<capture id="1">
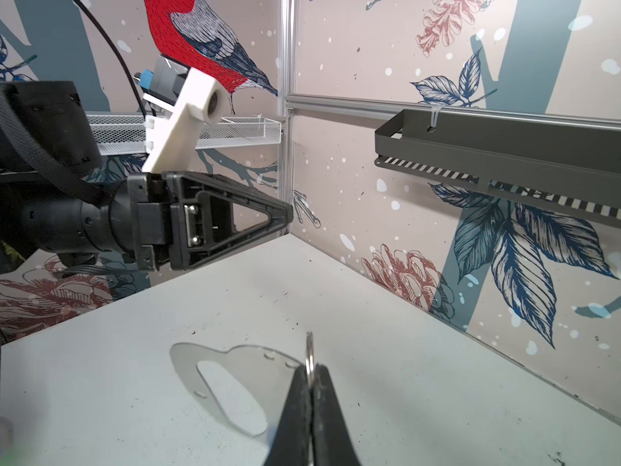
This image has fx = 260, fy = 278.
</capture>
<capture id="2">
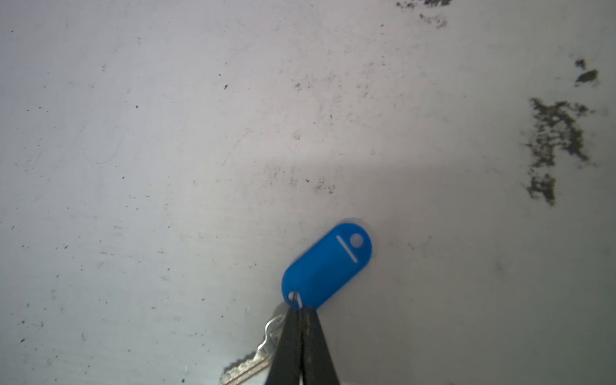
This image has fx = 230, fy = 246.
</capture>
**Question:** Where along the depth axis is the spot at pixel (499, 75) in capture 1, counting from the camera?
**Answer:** The z-distance from the camera to the spot at pixel (499, 75) in capture 1 is 0.467 m.

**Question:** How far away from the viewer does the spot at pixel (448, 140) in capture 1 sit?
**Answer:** The spot at pixel (448, 140) in capture 1 lies at roughly 0.506 m from the camera.

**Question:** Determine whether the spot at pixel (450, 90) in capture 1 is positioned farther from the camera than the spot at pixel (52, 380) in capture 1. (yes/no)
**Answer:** yes

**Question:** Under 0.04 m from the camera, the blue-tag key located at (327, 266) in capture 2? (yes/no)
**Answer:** no

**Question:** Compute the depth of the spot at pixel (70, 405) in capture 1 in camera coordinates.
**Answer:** Seen from the camera, the spot at pixel (70, 405) in capture 1 lies at a depth of 0.406 m.

